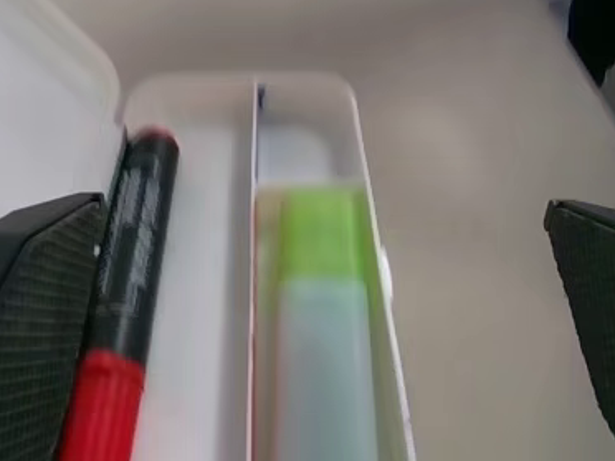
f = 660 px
The surface at (x=172, y=420) is how far from the camera in inches?
6.7
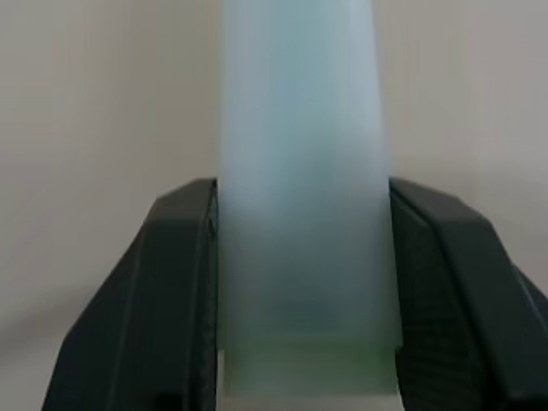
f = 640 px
The surface at (x=361, y=190) is how far from the camera in inches?
3.4
